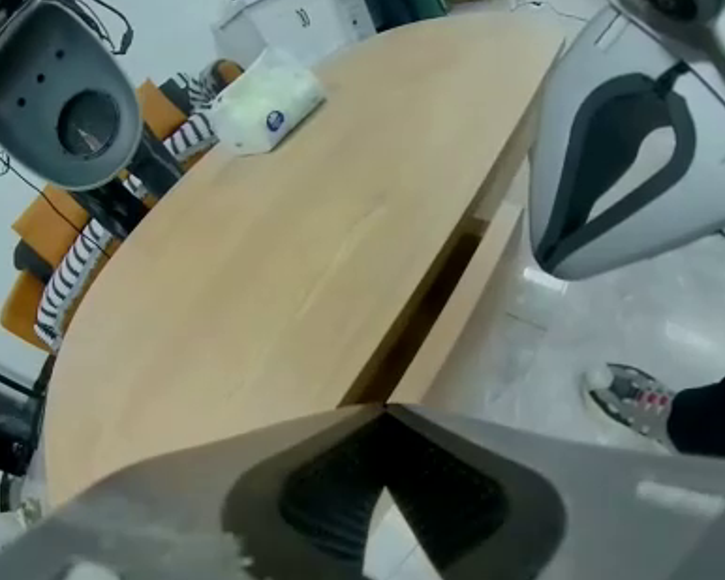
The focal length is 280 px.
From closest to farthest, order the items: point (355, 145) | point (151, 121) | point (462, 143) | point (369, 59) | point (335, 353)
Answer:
1. point (335, 353)
2. point (462, 143)
3. point (355, 145)
4. point (369, 59)
5. point (151, 121)

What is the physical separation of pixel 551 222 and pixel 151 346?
0.30 m

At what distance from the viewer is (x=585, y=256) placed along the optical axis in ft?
0.32

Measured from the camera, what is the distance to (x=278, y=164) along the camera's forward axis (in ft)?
0.94

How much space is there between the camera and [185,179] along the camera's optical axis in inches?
16.43

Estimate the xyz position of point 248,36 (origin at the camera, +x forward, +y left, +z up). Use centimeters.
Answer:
(123.2, 69.7, 147.7)

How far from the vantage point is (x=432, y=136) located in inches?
8.10

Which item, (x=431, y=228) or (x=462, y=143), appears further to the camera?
(x=462, y=143)

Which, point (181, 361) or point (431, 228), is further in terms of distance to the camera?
point (181, 361)

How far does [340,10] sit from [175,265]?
218.2 centimetres

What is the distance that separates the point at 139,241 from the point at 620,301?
892mm

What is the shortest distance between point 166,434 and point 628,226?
0.896ft

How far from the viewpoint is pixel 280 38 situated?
127.3 cm

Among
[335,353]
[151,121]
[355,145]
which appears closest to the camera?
[335,353]

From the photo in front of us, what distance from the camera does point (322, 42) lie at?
144.9cm

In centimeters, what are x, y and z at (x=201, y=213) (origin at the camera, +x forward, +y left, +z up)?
(30.5, 19.3, 8.8)

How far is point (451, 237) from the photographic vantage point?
6.12 inches

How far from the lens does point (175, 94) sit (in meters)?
1.30

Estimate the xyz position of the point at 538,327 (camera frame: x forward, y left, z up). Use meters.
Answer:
(0.534, -0.365, -0.085)

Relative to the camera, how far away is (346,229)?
18.8 centimetres

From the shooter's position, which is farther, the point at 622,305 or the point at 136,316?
the point at 622,305

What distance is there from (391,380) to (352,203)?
126 millimetres

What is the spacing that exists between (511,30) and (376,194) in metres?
0.37
